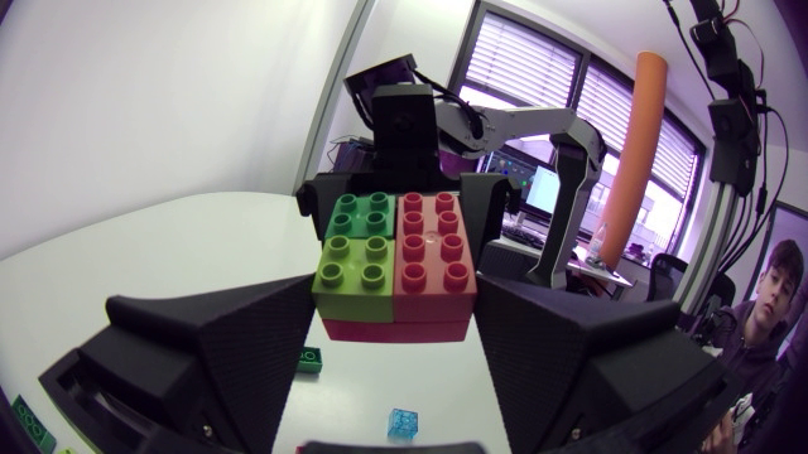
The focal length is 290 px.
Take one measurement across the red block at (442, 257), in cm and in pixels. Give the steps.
Actual size ≈ 3.1 cm
Endpoints: (395, 257), (470, 257)
Size in the image = 470 - 395 = 75 px
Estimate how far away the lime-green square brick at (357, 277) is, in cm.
11.3
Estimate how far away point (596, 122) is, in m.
2.043
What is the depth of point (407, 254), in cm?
11.6
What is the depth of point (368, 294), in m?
0.105
